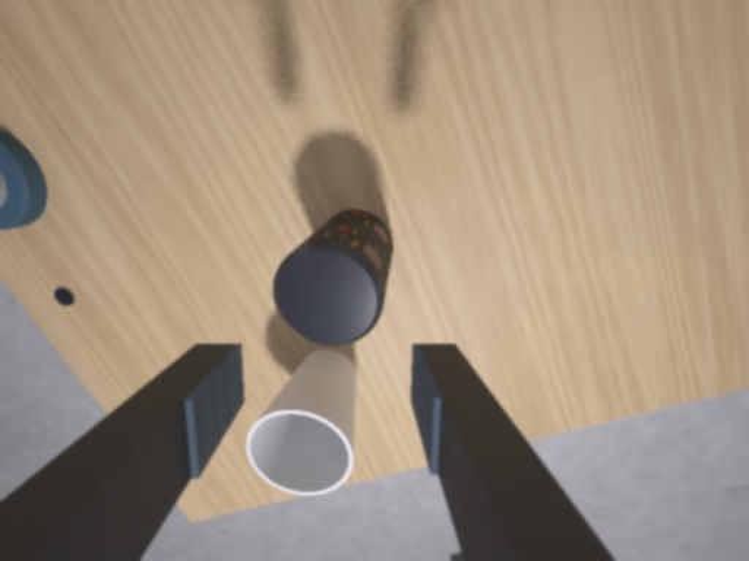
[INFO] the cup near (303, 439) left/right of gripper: left
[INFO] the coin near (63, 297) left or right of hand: left
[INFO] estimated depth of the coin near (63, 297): 0.368 meters
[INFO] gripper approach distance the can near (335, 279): 0.083 meters
